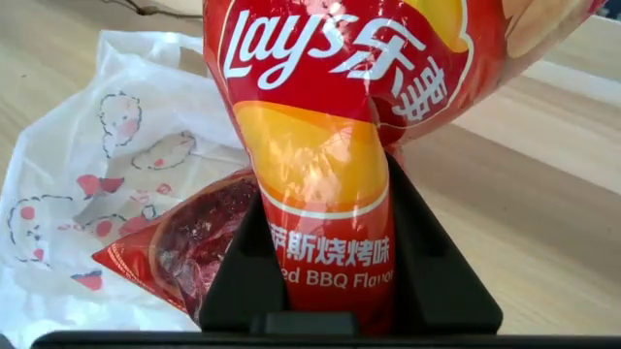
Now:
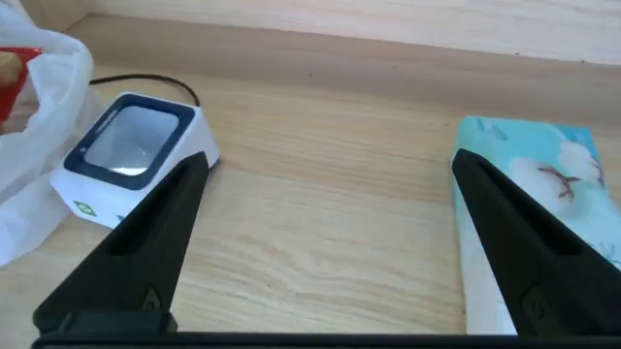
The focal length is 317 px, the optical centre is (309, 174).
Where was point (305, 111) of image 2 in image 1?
[495, 245]
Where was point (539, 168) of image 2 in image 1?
out of view
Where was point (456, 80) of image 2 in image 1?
out of view
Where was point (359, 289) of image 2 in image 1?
out of view
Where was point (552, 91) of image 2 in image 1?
out of view
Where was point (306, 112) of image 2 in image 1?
[496, 247]
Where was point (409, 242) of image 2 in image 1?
out of view
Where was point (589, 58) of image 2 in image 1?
out of view
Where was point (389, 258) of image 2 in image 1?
out of view
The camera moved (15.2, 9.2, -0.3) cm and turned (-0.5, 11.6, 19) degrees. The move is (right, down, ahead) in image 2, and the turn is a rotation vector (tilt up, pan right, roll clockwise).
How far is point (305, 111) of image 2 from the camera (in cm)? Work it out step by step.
In image 1: (495, 245)
Lens distortion: small
Without the rotation = (495, 245) rotated by (0.5, -11.6, -19) degrees = (429, 187)
Disparity in x = 429 − 305 = 124 px
Pixels from centre = 429 − 309 = 120 px
Depth = (focal length × move right − pixels from centre × move ahead) / disparity = (317 × 15.2 − 120 × (-0.3)) / 124 = (4818.4 − (-36)) / 124 = 4854.4 / 124 = 39.1 cm
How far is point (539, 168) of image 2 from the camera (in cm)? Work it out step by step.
In image 1: out of view, so can't triangulate
Estimated depth ≈ 25.2 cm
